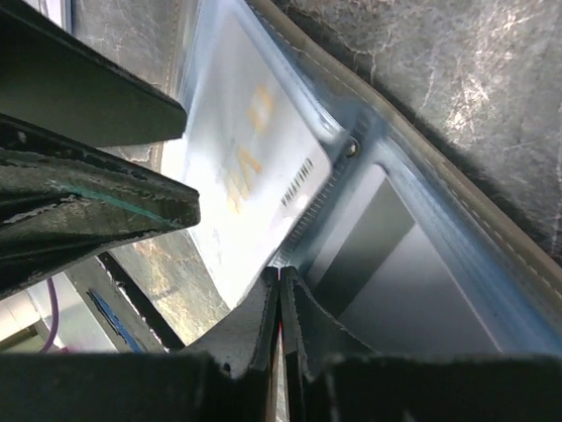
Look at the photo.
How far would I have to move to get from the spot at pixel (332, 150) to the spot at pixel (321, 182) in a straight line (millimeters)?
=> Approx. 10 millimeters
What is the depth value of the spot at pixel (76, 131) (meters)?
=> Approx. 0.142 meters
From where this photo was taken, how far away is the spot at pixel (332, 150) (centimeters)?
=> Approx. 11.3 centimeters
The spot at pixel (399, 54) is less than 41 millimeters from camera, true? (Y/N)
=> N
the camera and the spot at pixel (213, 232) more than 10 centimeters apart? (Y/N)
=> Y
